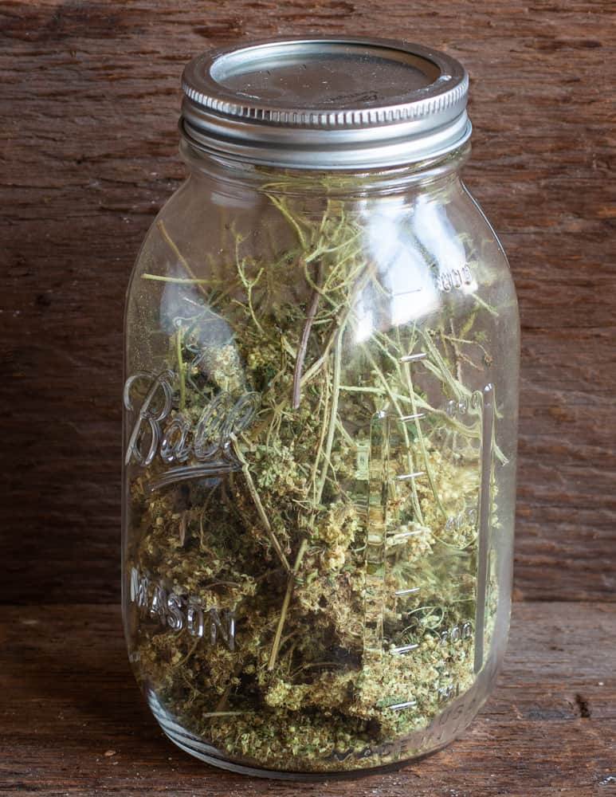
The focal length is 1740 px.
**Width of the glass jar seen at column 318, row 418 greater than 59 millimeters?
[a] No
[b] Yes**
[b]

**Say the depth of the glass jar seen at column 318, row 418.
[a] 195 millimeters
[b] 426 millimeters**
[b]

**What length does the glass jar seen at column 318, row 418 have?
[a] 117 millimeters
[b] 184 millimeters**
[b]

